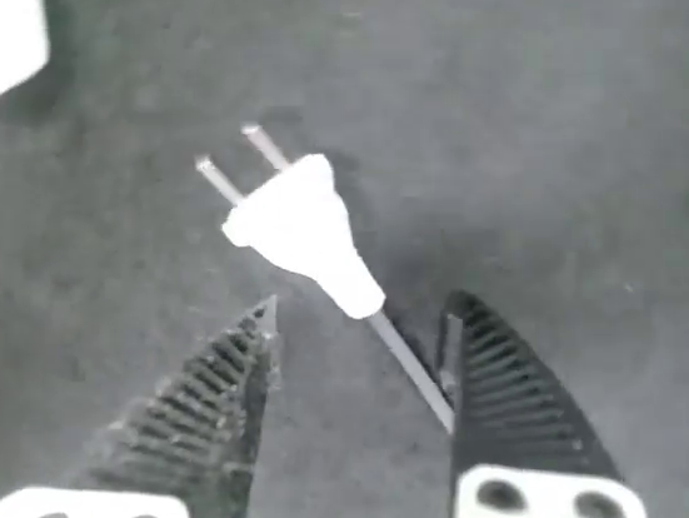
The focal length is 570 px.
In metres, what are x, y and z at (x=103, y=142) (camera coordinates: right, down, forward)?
(-0.054, -0.026, 0.125)

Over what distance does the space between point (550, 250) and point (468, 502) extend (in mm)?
77

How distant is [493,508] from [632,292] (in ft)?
0.282

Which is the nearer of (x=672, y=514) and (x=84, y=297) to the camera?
(x=84, y=297)

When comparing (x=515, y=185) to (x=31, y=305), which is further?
(x=31, y=305)

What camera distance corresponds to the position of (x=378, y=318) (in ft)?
0.482

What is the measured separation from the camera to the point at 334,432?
6.63 inches

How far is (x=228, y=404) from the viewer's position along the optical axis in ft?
0.316

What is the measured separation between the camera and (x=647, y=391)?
157 millimetres

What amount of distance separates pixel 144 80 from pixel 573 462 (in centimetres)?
10.6

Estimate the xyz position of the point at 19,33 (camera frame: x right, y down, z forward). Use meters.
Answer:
(-0.062, -0.043, 0.107)

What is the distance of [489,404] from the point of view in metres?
0.095

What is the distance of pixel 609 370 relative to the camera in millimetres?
154

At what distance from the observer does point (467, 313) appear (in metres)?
0.117

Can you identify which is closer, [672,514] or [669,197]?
[669,197]

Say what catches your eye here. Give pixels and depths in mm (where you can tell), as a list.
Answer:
- loose plug (300, 228): 126 mm
- cord (410, 373)

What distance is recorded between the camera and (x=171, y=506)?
0.247ft

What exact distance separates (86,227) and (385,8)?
0.085 metres
